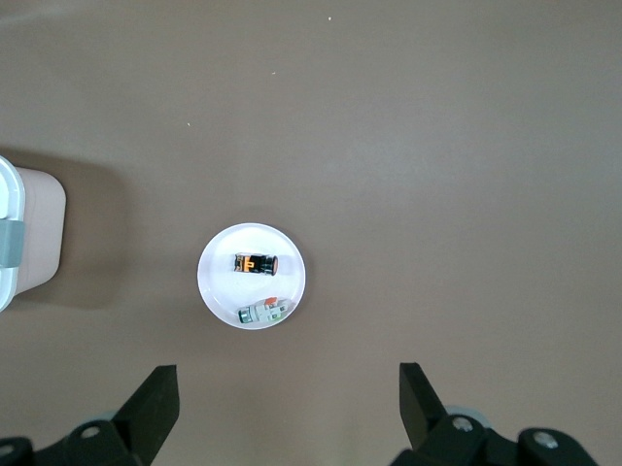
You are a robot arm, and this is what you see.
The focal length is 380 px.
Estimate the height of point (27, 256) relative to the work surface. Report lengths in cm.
10.6 cm.
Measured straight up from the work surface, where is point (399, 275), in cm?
0.0 cm.
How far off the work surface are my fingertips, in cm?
48.9 cm.
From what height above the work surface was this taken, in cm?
64.7 cm.
